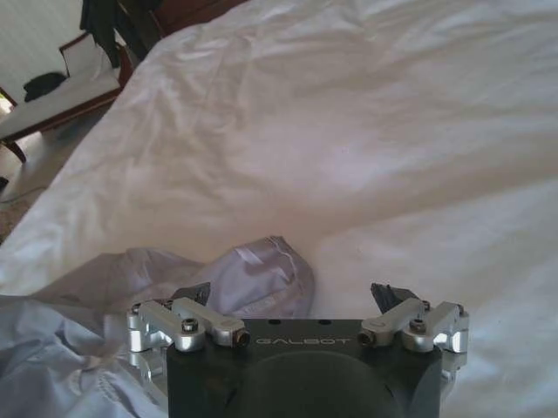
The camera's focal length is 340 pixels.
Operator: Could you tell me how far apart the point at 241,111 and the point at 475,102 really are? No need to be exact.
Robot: about 0.39 m
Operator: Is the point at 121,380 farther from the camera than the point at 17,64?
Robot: no
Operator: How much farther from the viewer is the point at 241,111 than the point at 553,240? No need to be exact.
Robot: about 0.38 m
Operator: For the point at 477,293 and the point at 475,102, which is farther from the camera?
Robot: the point at 475,102
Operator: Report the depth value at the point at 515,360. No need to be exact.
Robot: about 0.22 m
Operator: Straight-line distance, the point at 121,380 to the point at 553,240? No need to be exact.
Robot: about 0.35 m
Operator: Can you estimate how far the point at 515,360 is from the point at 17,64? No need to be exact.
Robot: about 4.62 m
